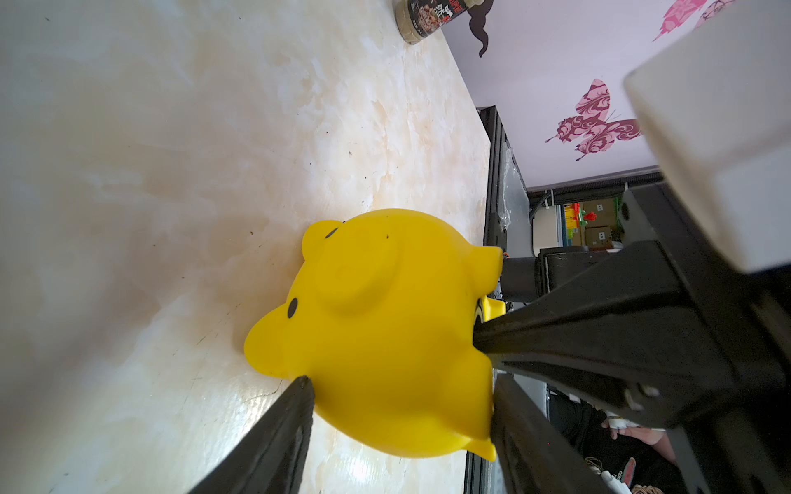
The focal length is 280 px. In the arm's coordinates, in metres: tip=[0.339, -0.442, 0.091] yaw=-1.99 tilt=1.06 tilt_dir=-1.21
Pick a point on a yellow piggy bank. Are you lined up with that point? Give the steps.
Yellow piggy bank: at (369, 328)
Spot straight below the gripper: (395, 393)
Error right in the picture ≈ -0.004 m
Error up in the picture ≈ 0.020 m
Picture right, in the arm's axes = (cos(yaw), sin(yaw)) = (cos(-1.99), sin(-1.99)) = (-0.407, -0.913)
Picture up, in the arm's axes = (-sin(yaw), cos(yaw)) = (0.913, -0.407)
Move = error right × picture right + error up × picture up = -0.004 × (-0.407, -0.913) + 0.020 × (0.913, -0.407) = (0.020, -0.004) m
Target = tip + move = (0.339, -0.442) + (0.020, -0.004) = (0.359, -0.446) m
Distance to move = √(0.020² + (-0.004)²) = 0.02040 m
Lined up (within 0.02 m)? 0.02040 ≥ 0.02, so no
